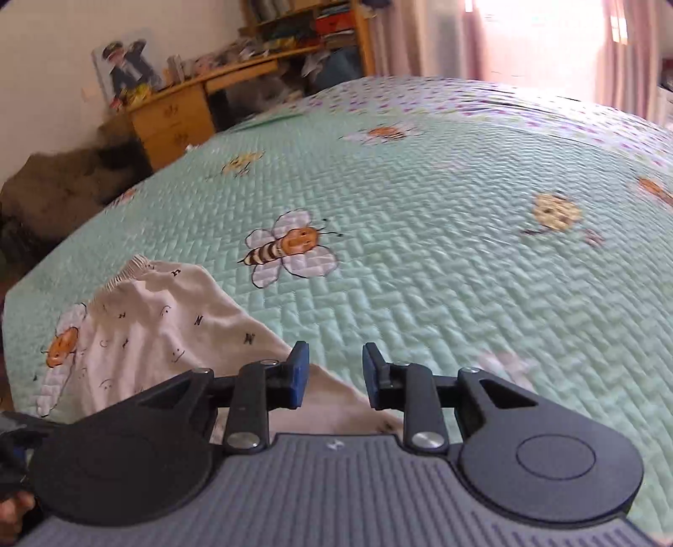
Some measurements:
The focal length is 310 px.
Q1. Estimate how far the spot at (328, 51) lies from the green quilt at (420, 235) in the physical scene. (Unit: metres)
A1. The distance is about 2.177 metres.

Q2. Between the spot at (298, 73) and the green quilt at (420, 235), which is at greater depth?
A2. I think the spot at (298, 73).

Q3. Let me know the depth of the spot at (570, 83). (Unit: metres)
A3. Its depth is about 1.405 metres.

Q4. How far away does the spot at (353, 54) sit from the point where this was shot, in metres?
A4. That's 1.805 metres.

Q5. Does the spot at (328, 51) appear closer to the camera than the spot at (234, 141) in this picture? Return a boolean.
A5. false

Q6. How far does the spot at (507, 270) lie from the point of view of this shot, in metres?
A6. I'd estimate 0.272 metres.

